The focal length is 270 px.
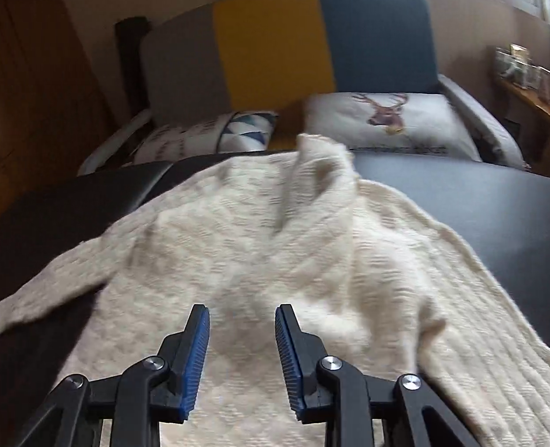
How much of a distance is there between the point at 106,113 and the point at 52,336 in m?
1.518

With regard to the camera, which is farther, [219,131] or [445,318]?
[219,131]

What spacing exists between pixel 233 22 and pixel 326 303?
3.124 ft

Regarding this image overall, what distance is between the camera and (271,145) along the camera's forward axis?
0.862m

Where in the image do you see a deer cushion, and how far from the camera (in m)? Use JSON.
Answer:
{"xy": [384, 116], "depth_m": 0.661}

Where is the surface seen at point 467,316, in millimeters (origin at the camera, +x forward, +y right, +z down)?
(192, 180, 80)

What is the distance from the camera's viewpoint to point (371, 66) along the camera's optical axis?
74.4cm

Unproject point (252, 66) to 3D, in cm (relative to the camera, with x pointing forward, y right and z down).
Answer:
(83.0, -6.2, -54.7)

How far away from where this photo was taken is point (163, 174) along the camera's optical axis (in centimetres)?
49.3

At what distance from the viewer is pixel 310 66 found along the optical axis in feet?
2.601

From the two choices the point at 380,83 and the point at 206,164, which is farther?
the point at 380,83

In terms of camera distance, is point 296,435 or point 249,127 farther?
point 249,127

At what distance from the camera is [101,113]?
1.262m

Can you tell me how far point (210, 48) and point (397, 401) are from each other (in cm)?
105.3

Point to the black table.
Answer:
(512, 213)

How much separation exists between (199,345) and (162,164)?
1.698ft

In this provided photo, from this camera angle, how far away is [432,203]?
31.8 centimetres

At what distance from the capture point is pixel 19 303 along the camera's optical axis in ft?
0.890

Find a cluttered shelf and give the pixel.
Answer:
(543, 76)

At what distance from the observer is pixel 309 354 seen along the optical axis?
8.4cm

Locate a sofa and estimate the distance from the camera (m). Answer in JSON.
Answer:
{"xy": [269, 45], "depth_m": 0.777}

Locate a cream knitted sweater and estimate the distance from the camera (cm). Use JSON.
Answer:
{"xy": [291, 248], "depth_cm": 23.5}
